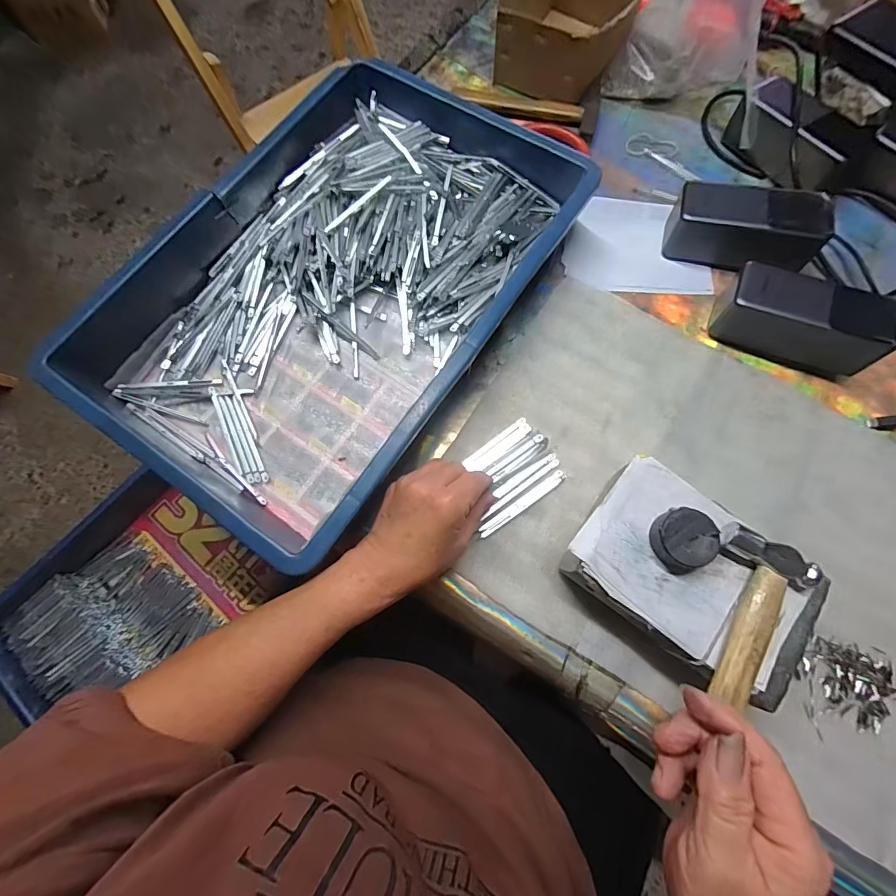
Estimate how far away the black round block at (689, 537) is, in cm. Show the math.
Edges: (648, 542), (720, 542)
Actual size ≈ 4.9 cm
Size in pixels = 720 - 648 = 72 px
Focal length ≈ 430 px
Depth = focal length · actual size / size in pixels = 430 · 4.9 / 72 = 29.3 cm
